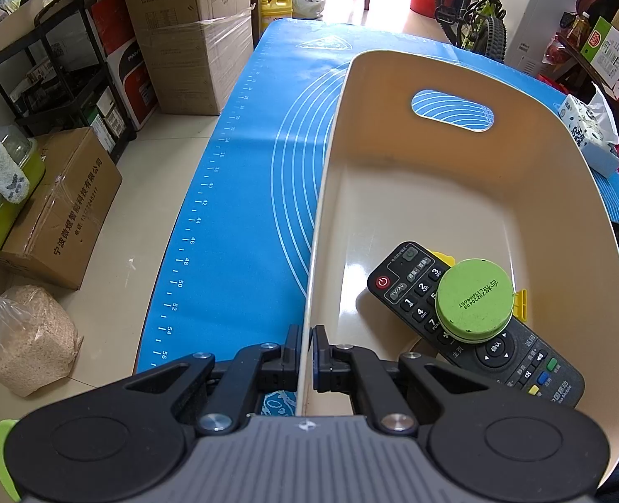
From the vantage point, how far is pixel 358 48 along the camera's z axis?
0.408 meters

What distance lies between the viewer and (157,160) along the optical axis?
0.875m

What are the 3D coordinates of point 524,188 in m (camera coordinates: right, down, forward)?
(0.212, -0.063, 0.248)

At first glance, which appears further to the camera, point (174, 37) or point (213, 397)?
point (174, 37)

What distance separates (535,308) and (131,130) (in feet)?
3.810

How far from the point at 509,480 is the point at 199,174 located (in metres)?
0.308

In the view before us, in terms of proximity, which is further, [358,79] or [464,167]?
[464,167]

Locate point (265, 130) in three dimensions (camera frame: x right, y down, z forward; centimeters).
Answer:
(-4.6, -12.9, 31.2)

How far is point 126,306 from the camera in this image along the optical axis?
2.194 feet

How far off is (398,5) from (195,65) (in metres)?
1.778

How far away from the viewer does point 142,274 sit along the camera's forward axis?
2.321 feet

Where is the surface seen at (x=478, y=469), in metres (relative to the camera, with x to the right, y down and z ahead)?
(0.031, 0.039, 0.040)

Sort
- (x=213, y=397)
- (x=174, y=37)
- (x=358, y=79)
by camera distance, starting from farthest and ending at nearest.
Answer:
(x=174, y=37), (x=358, y=79), (x=213, y=397)

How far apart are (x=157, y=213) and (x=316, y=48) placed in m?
0.614

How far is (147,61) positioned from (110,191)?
0.443 meters

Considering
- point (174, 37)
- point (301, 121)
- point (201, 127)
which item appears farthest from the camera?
point (201, 127)

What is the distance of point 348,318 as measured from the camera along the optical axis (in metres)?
0.223

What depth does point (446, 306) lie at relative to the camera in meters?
0.160

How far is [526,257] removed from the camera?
24.0cm

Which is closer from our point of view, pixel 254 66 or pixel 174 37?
pixel 254 66

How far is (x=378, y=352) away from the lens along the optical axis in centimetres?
21.1

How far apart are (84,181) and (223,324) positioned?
2.379ft

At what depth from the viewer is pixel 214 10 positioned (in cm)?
66.2
